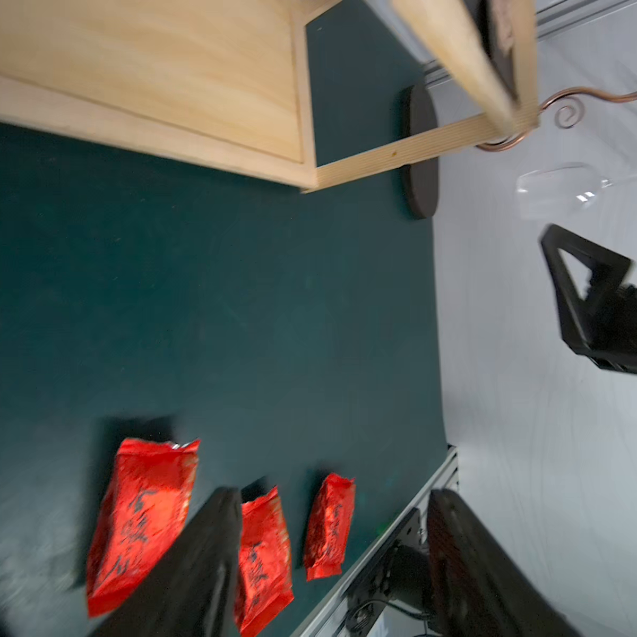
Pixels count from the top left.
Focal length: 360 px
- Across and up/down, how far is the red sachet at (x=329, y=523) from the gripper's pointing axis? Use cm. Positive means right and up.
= (-1, -27)
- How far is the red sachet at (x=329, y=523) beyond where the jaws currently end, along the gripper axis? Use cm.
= 17
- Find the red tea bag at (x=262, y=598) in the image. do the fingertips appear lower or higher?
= higher
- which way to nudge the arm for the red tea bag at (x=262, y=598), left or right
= left
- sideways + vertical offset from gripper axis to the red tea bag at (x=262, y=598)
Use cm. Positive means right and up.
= (-6, -25)
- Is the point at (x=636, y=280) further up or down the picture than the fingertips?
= up
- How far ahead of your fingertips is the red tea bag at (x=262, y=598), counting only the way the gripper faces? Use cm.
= 10
